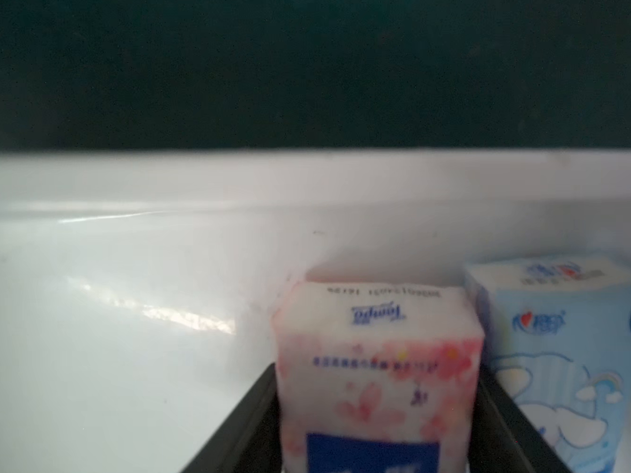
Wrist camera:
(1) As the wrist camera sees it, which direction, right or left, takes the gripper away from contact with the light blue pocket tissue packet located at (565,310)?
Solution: Left.
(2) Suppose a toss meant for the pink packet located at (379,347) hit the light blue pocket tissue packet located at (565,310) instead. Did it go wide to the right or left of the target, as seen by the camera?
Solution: Right.
